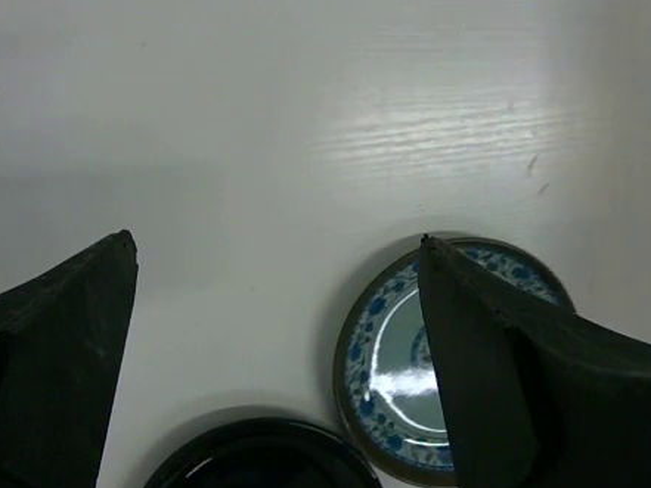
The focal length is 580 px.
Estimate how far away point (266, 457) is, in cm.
32.1
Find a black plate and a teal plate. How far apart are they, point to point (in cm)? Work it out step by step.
Black plate: at (260, 472), depth ≈ 32.2 cm
Teal plate: at (384, 376), depth ≈ 33.7 cm
Gap across the image ≈ 8.7 cm
Depth gap = 33.7 − 32.2 = 1.5 cm
Straight-line distance = √(gap across the image² + depth gap²) = √(8.7² + 1.5²) = 8.8 cm
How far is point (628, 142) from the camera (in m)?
0.35
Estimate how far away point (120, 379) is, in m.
0.32
